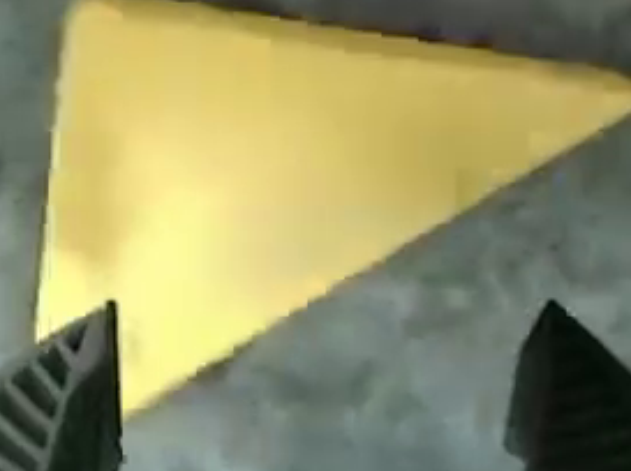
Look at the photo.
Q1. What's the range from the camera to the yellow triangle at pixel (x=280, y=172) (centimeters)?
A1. 13.4 cm.

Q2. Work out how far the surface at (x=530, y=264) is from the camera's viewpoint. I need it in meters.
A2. 0.148 m.

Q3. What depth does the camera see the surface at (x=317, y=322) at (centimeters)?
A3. 15.0 cm.

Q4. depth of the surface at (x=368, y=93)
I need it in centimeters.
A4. 13.0 cm.

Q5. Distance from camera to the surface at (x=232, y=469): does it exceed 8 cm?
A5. Yes.

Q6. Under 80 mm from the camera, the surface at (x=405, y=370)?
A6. No.

